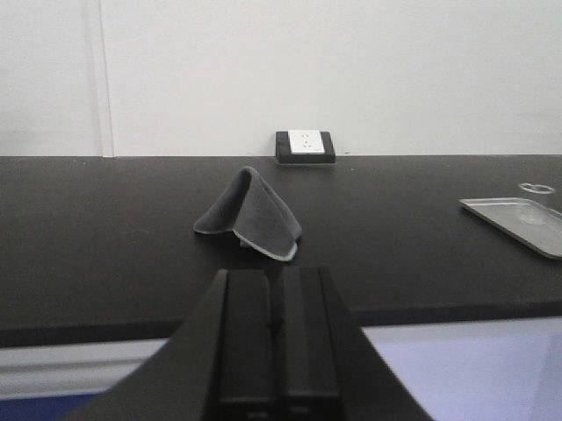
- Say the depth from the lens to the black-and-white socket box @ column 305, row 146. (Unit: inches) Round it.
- Its depth is about 43 in.
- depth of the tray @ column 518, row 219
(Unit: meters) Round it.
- Approximately 0.74 m.
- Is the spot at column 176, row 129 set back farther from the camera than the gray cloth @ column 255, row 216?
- Yep
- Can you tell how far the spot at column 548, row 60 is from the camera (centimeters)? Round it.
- 119 cm from the camera.
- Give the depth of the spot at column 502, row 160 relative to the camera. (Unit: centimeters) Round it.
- 118 cm.
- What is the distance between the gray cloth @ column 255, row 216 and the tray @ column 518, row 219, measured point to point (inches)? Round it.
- Somewhere around 18 in.
